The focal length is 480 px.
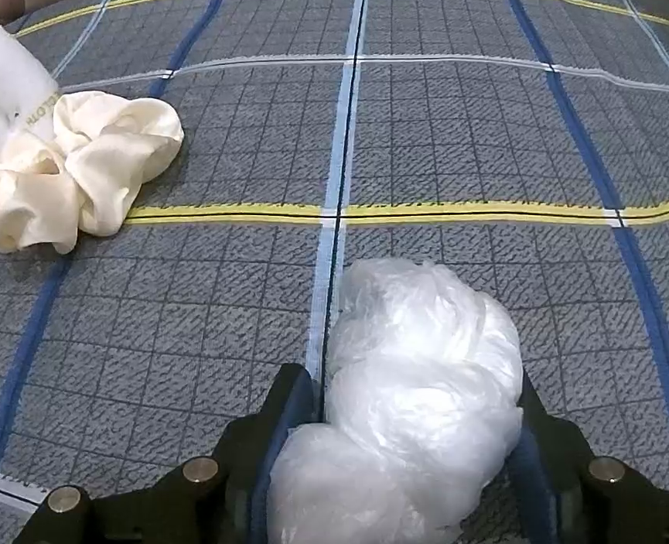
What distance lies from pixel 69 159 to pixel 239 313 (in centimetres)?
9.2

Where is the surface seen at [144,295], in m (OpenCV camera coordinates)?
(-0.063, 0.008, 0.149)

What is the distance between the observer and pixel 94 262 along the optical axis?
6.27 inches

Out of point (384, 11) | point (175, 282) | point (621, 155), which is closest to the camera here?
point (175, 282)

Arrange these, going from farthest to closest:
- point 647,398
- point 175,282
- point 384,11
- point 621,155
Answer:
point 384,11
point 621,155
point 175,282
point 647,398

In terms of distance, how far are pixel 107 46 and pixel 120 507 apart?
30.1 centimetres

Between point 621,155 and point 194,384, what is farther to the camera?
point 621,155

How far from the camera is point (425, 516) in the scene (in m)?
0.081

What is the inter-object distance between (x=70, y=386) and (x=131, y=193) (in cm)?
7.6

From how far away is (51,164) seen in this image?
16.4 cm

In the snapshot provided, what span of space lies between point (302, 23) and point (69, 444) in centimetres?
24.8

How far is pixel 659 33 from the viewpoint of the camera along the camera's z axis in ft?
0.836

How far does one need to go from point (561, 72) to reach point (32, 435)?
0.282 meters

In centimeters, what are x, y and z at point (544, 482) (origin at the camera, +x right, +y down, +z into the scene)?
(3.6, 3.8, 7.2)

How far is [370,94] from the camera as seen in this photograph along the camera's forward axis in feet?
0.678

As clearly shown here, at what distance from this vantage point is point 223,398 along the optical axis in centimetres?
12.6

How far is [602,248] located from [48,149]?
216mm

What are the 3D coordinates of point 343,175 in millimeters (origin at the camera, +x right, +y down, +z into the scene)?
(3, -36, 176)

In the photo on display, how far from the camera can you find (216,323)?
14.1 cm

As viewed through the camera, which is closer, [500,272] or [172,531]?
[172,531]

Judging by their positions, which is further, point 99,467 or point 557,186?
point 557,186

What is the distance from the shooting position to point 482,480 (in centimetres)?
8.2

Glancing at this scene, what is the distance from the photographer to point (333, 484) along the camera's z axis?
0.080 meters
